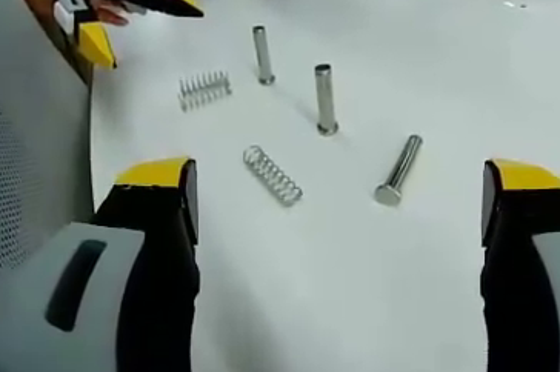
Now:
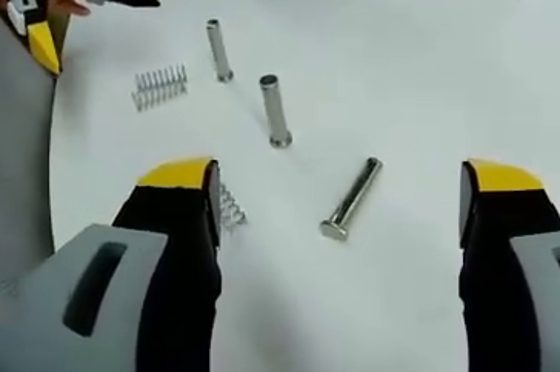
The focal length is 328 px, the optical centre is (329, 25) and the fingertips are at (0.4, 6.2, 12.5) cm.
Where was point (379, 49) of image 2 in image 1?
[406, 54]
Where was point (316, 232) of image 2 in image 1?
[369, 199]
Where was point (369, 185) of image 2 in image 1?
[413, 156]
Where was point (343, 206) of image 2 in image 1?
[394, 173]
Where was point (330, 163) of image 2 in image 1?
[375, 144]
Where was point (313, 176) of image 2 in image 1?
[360, 155]
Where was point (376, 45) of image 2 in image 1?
[403, 50]
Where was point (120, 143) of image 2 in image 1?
[167, 140]
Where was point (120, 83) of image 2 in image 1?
[162, 89]
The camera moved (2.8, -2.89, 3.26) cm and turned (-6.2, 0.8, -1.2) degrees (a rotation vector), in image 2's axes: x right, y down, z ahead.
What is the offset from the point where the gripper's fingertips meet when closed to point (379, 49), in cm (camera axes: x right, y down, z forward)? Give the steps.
Same point in image 1: (406, 54)
Lens distortion: small
Without the rotation = (406, 54) rotated by (6.2, -0.8, 1.2) degrees = (401, 20)
Parallax in y = 20 − 49 = -29 px
Pixels from centre = 20 − 25 = -5 px
Depth = (focal length × move down − pixels from centre × move ahead) / parallax = (328 × (-2.89) − (-5) × 3.26) / (-29) = (-947.92 − (-16.3)) / (-29) = -931.62 / (-29) = 32.1 cm
Right of the camera = (x − centre x) × depth / focal length = (379 − 329) × 32.1 / 328 = 4.9 cm
Down from the camera = (y − centre y) × depth / focal length = (49 − 25) × 32.1 / 328 = 2.3 cm
Offset = (right, down, depth) − fingertips = (4.9, 2.3, 32.1) − (0.4, 6.2, 12.5) = (4.5, -3.9, 19.6) cm
Between the fingers? no
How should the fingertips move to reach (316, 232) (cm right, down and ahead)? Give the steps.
Same point in image 1: (369, 199)
Lens distortion: too large to triangulate
Estimated depth ≈ 15.9 cm
Right of the camera ≈ -0.8 cm
Down from the camera ≈ 11.8 cm
Offset = (right, down, depth) − fingertips = (-0.8, 11.8, 15.9) − (0.4, 6.2, 12.5) = (-1.2, 5.6, 3.4) cm
Between the fingers? no
